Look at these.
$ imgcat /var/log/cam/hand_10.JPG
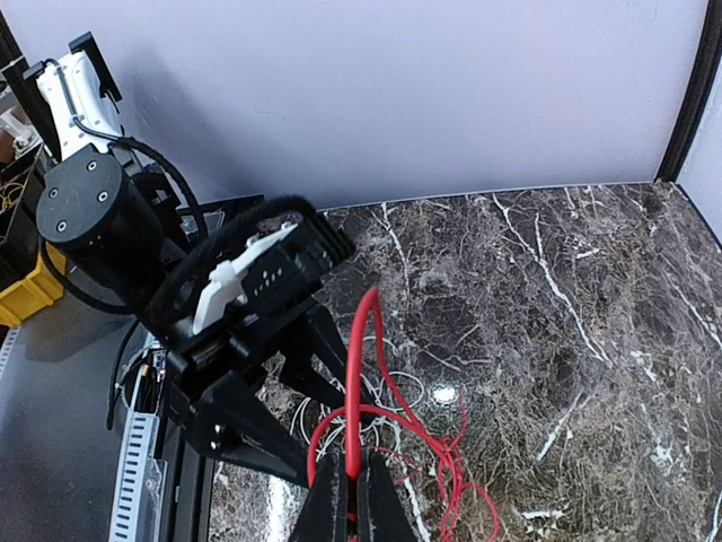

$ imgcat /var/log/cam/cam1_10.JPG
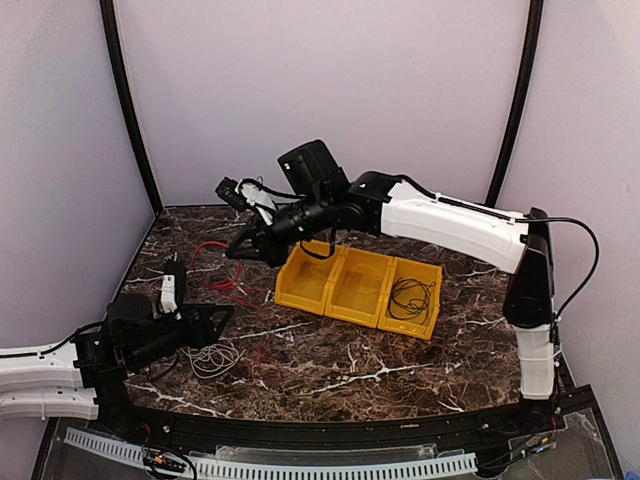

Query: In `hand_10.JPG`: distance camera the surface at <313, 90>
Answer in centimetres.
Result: 46 centimetres
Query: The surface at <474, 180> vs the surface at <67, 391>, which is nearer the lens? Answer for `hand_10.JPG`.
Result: The surface at <67, 391>
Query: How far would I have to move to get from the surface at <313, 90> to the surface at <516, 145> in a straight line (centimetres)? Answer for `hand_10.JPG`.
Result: 30 centimetres
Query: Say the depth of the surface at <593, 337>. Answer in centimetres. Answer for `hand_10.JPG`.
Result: 37 centimetres
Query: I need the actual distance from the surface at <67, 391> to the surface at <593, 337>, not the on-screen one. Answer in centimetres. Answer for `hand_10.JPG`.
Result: 68 centimetres
